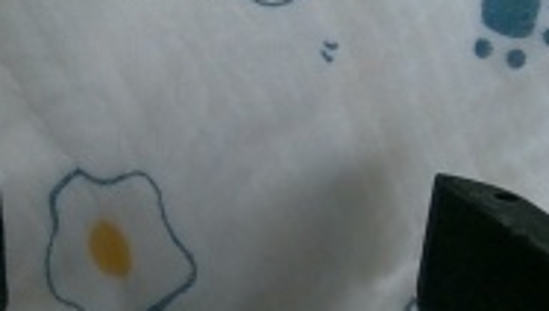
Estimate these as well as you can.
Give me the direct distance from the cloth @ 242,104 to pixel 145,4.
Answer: 2.4 cm
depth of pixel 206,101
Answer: 11.3 cm
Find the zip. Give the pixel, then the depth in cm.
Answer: No zip in view, so I can't say.
